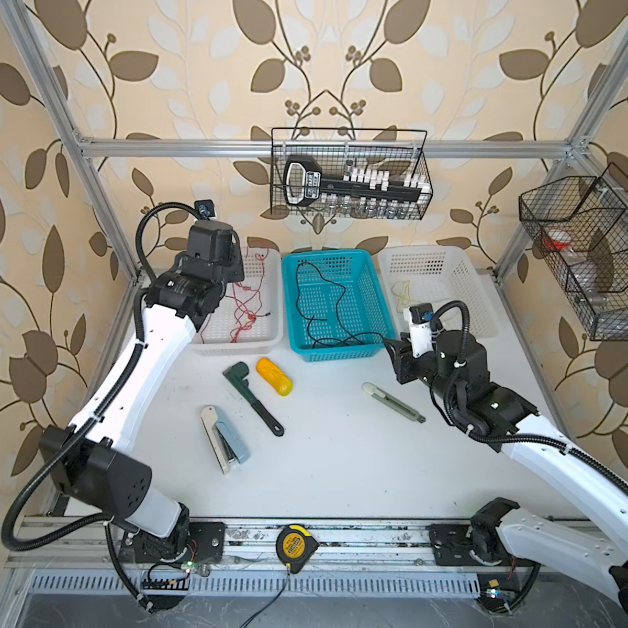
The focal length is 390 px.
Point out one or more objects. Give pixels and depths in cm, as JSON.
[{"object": "black cable", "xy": [368, 333], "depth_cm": 106.4}, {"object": "green utility knife", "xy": [368, 387], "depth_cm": 96.4}, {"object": "yellow tape measure", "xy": [294, 545], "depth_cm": 72.0}, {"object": "red item in basket", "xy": [553, 244], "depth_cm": 82.0}, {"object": "grey blue stapler", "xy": [228, 443], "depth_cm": 85.4}, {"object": "green pipe wrench", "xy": [278, 429], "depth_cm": 89.8}]
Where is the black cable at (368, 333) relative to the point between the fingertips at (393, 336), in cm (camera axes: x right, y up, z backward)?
0.5, -1.0, -28.4
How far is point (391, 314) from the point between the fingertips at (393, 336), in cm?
22.5
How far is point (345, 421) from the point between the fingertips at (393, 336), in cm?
26.3
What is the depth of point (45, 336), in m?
0.857
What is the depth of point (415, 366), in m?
0.674
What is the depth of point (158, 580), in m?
0.741
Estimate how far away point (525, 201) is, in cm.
85.8
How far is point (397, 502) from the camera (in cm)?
81.1
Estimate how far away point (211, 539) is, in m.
0.753
